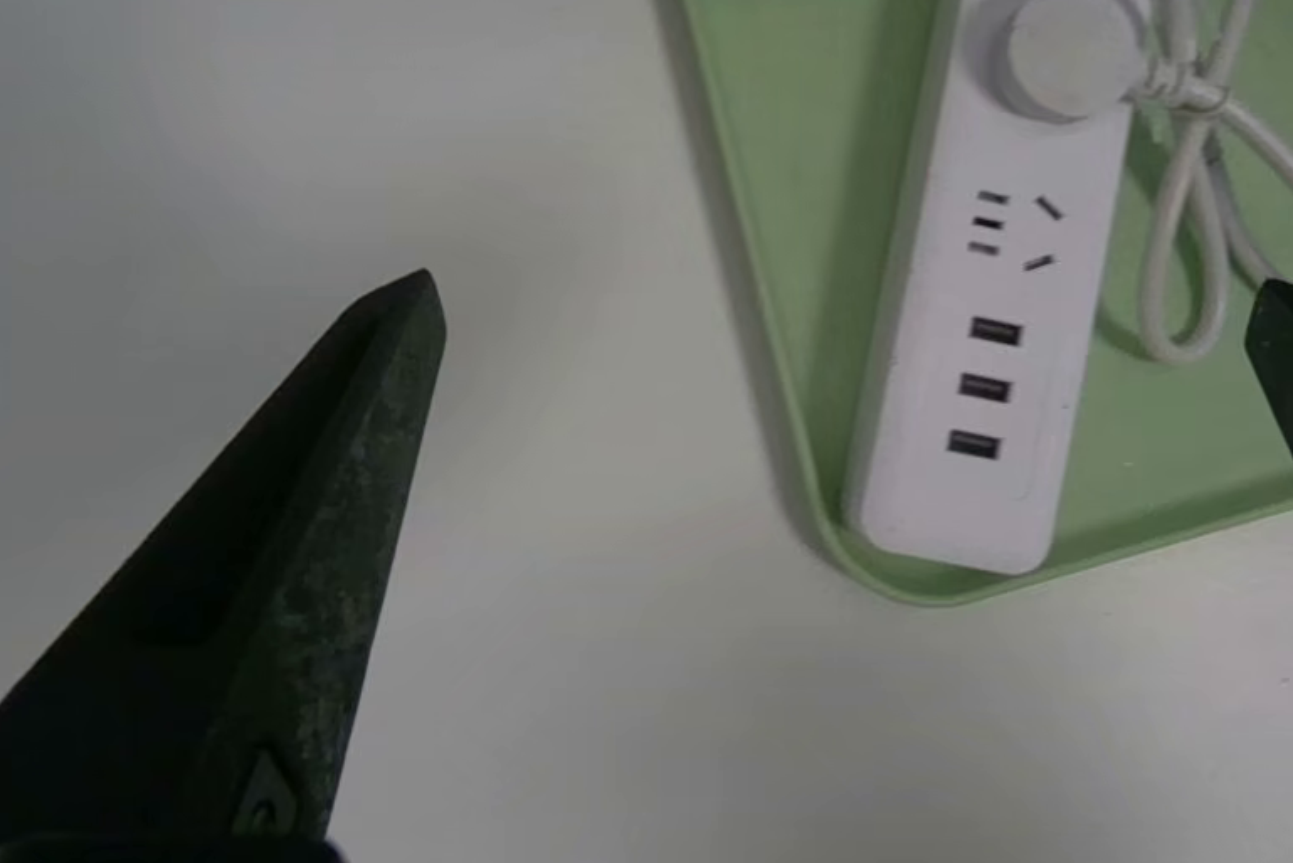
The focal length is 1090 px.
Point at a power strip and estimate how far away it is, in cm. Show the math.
Position in the image: (1008, 201)
Opposite edges: (923, 121), (1121, 159)
Apparent size = √((1121 − 923)² + (159 − 121)²) = 202 px
Actual size ≈ 5.1 cm
Distance from the camera = focal length × actual size ÷ apparent size = 1090 × 5.1 ÷ 202 = 27.5 cm
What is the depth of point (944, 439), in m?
0.263
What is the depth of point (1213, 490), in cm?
30.0
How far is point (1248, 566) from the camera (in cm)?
30.3
